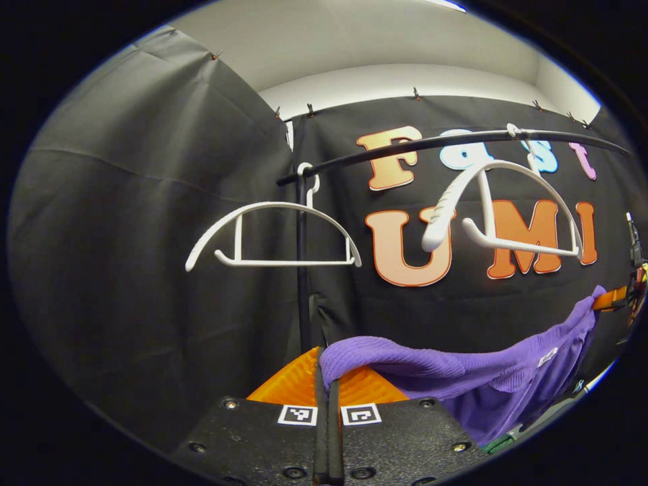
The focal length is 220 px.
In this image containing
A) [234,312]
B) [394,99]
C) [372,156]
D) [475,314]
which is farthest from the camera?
[394,99]

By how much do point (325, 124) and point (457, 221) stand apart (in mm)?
809

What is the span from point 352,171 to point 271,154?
34.1cm

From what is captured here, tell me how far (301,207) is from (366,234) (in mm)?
517

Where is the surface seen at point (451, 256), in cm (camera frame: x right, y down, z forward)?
(44.9, 5.4, 66.6)

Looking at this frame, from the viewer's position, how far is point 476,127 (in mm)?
642

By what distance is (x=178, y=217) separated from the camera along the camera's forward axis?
36.0 centimetres

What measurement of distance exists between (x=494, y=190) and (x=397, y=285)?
0.564m

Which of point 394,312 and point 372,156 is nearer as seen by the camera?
point 372,156

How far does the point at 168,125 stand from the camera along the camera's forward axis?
31.1 cm

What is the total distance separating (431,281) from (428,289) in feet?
0.108

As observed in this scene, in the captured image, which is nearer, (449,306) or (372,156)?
(372,156)

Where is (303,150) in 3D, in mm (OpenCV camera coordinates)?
(-104, -517, 975)

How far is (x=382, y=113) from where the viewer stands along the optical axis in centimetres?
83.0

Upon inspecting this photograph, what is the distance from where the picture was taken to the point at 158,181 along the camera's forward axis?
0.312 m

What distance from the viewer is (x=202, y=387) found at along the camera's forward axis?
0.287 m

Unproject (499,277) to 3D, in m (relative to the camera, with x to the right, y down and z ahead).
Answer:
(0.634, 0.140, 0.578)

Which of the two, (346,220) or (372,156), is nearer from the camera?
(372,156)

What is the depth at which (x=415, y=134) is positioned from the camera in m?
0.744

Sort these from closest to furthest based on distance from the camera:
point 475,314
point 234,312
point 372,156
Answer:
point 372,156, point 234,312, point 475,314

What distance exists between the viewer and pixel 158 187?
0.311 metres

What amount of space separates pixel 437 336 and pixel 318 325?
46.5cm

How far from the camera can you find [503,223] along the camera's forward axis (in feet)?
1.879
